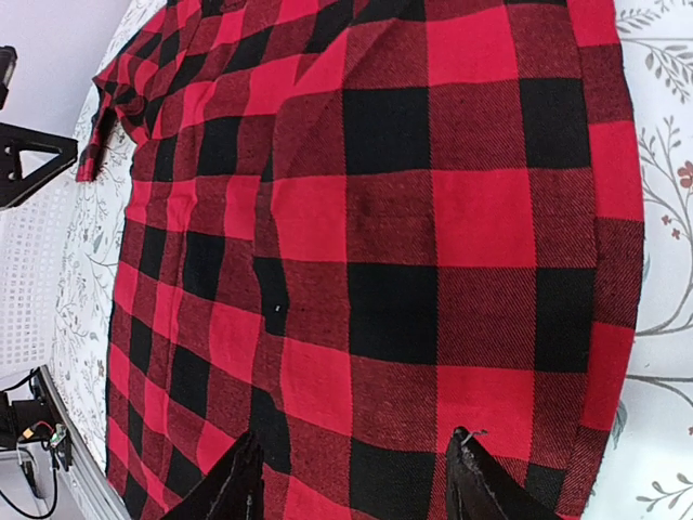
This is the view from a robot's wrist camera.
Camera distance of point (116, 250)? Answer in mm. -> 312 millimetres
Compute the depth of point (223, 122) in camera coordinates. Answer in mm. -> 228 millimetres
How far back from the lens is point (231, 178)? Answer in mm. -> 221 millimetres
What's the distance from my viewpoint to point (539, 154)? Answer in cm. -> 12.5 centimetres
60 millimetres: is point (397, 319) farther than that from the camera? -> Yes
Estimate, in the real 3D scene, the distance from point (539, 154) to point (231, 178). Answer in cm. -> 17.6 centimetres
